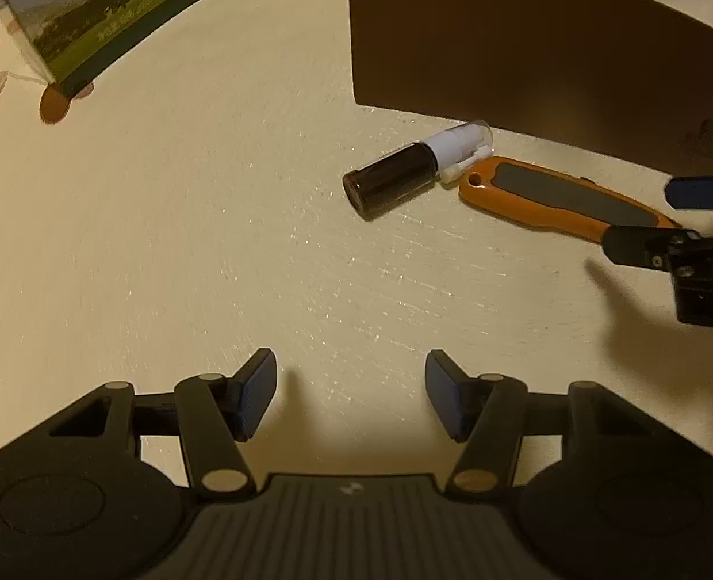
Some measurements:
Need to know the nearer one: the spot at pixel (347, 453) or the spot at pixel (192, 213).
A) the spot at pixel (192, 213)
B) the spot at pixel (347, 453)
B
Need to know the nearer one: the spot at pixel (483, 396) or the spot at pixel (62, 359).
A) the spot at pixel (62, 359)
B) the spot at pixel (483, 396)
B
Need to know the nearer one: the spot at pixel (615, 369) or the spot at pixel (686, 247).
A) the spot at pixel (686, 247)
B) the spot at pixel (615, 369)
A
Q: distance between the spot at pixel (686, 247) and the spot at pixel (192, 213)?
A) 24.9 cm
B) 11.6 cm
C) 53.4 cm
A
Please tell me the depth of the spot at pixel (184, 152) as seen from the camera.
A) 24.9 cm
B) 15.0 cm
A
Distance of the spot at pixel (483, 396) relative to the spot at pixel (62, 359)?
A) 46.3 cm
B) 22.5 cm
B
